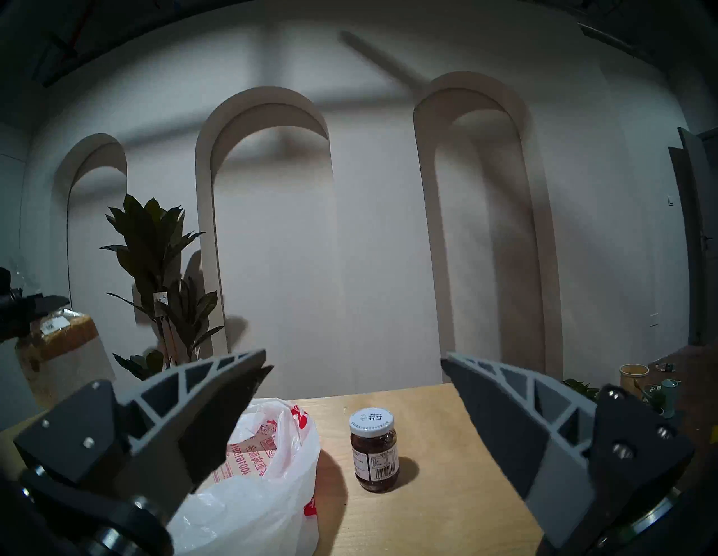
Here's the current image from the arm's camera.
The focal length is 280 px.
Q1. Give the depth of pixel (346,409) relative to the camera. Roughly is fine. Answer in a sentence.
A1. I'd estimate 0.5 m.

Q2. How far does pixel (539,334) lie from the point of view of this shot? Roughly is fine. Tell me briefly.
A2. Roughly 1.7 m from the viewpoint.

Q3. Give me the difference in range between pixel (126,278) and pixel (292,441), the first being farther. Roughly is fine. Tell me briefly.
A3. Around 1.4 m deeper.

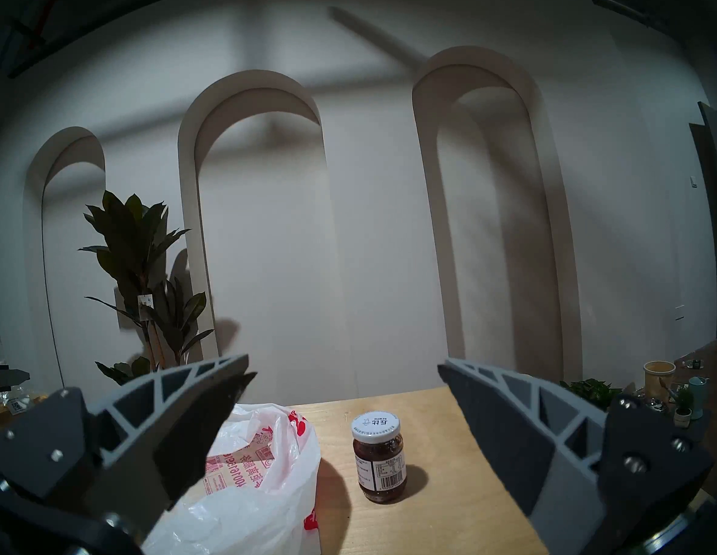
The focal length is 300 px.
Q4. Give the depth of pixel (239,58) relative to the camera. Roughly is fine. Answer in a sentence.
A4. I'd estimate 1.5 m.

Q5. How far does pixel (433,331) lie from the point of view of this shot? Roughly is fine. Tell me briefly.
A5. Roughly 1.5 m from the viewpoint.

